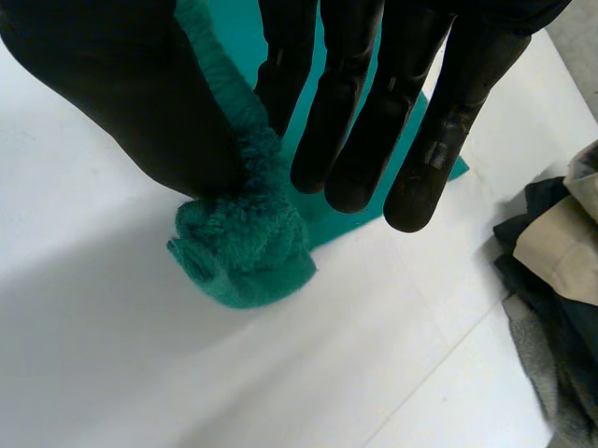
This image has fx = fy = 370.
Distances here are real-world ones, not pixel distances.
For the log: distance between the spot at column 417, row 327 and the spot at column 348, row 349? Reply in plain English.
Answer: The straight-line distance between the spot at column 417, row 327 and the spot at column 348, row 349 is 69 mm.
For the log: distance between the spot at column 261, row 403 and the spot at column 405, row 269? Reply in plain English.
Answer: The straight-line distance between the spot at column 261, row 403 and the spot at column 405, row 269 is 156 mm.
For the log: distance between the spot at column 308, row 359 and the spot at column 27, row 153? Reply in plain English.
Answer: The straight-line distance between the spot at column 308, row 359 and the spot at column 27, row 153 is 204 mm.
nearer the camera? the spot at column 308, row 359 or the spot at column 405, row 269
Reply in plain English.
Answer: From the camera's viewpoint, the closer of the spot at column 308, row 359 and the spot at column 405, row 269 is the spot at column 308, row 359.
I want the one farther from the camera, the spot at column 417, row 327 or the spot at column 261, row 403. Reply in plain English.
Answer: Of the spot at column 417, row 327 and the spot at column 261, row 403, the one farther from the camera is the spot at column 417, row 327.
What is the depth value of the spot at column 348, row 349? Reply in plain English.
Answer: The spot at column 348, row 349 lies at roughly 258 mm from the camera.
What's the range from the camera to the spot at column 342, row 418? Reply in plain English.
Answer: The estimated depth of the spot at column 342, row 418 from the camera is 242 mm.
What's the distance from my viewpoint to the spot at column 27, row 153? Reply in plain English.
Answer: The distance from the camera to the spot at column 27, row 153 is 196 mm.
